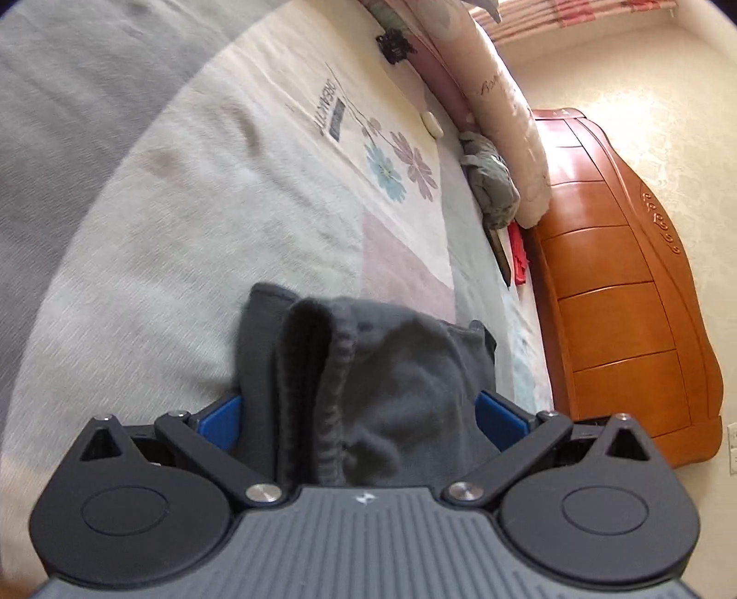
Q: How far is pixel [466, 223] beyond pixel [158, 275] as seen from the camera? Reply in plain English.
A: That's about 42.9 cm.
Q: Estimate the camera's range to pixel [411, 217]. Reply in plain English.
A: It's about 36.3 cm away.
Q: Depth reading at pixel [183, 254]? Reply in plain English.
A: I'd say 13.6 cm.
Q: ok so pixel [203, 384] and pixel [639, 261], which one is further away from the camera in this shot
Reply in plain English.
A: Looks like pixel [639, 261].
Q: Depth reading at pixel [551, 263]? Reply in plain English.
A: The camera is 109.3 cm from pixel [551, 263].
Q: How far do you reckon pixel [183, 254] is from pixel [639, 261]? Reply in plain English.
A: Around 134.2 cm.
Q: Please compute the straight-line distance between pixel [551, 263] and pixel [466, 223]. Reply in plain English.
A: 73.1 cm or so.
